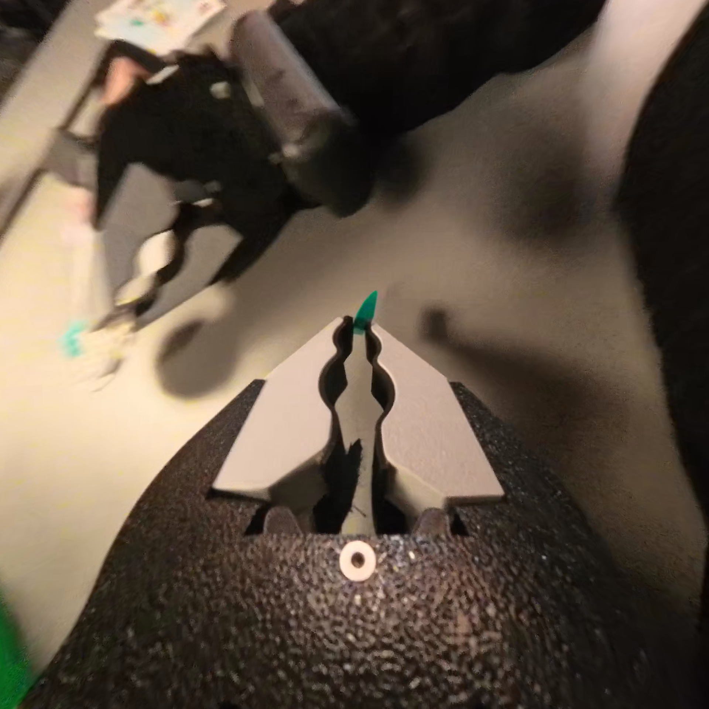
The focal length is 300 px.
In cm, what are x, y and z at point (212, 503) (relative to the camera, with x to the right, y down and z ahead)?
(-3.0, 3.1, 6.2)

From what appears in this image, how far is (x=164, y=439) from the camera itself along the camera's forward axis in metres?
0.200

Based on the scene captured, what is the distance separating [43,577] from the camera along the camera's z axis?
0.639ft

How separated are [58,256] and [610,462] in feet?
1.470

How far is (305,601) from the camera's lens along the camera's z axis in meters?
0.045

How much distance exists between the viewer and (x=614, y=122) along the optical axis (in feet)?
0.587

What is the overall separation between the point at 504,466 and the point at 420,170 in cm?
20.5

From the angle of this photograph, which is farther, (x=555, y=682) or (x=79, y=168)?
(x=79, y=168)

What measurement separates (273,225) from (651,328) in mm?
237

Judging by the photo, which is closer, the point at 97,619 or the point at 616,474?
the point at 97,619

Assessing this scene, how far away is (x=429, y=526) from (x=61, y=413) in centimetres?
29.5

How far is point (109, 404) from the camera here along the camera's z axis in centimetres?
22.0

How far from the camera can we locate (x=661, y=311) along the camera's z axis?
137mm

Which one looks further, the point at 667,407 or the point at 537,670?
the point at 667,407

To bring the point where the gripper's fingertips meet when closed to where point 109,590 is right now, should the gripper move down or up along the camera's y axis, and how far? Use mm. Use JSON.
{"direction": "down", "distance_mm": 54}

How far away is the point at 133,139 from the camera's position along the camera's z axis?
13.3 cm

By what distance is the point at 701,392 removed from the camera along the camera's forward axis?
0.117 metres

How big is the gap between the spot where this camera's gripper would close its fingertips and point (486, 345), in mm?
74

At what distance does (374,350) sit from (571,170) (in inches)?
6.81

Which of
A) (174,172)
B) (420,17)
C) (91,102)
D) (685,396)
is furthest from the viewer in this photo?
(91,102)

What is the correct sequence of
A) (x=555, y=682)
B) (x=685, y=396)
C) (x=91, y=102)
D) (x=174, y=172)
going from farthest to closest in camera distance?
(x=91, y=102) → (x=174, y=172) → (x=685, y=396) → (x=555, y=682)

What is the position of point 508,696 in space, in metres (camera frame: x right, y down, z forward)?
(0.019, 0.043, 0.037)

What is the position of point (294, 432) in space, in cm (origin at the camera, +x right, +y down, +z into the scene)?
(-1.6, 2.0, 7.8)

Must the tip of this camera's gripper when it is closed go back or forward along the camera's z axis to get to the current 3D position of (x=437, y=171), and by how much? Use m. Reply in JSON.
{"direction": "forward", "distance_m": 0.049}

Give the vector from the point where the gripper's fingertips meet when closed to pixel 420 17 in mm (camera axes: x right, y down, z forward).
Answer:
(40, -188, 27)

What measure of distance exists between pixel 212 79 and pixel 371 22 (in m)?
0.112

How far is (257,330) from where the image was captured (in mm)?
204
